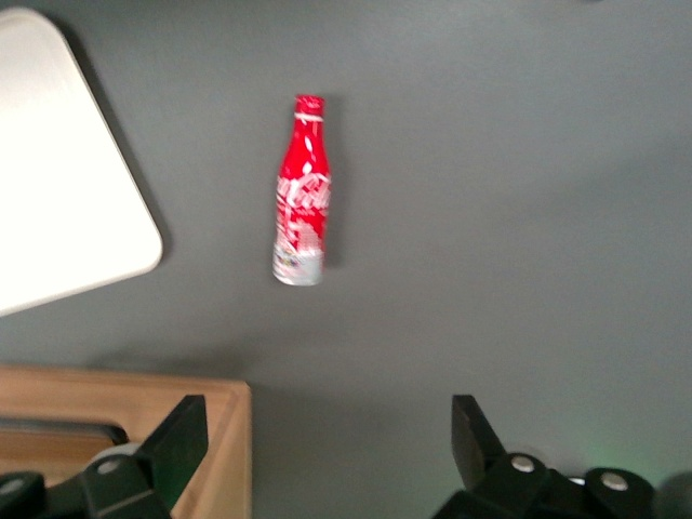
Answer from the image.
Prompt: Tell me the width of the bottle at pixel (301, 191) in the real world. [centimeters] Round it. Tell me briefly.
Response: In reality, the bottle at pixel (301, 191) is 5 centimeters wide.

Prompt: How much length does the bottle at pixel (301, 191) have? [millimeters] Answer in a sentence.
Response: The span of the bottle at pixel (301, 191) along its longest direction is 188 millimeters.

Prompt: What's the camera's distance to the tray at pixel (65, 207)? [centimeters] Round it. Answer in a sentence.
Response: In this image, the depth of the tray at pixel (65, 207) is roughly 45 centimeters.

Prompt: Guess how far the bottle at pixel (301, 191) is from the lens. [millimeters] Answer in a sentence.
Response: Relative to the camera, the bottle at pixel (301, 191) sits at a depth of 401 millimeters.

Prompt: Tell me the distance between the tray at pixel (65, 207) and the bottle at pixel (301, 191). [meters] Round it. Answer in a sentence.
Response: The tray at pixel (65, 207) and the bottle at pixel (301, 191) sit about 0.27 meters from each other.

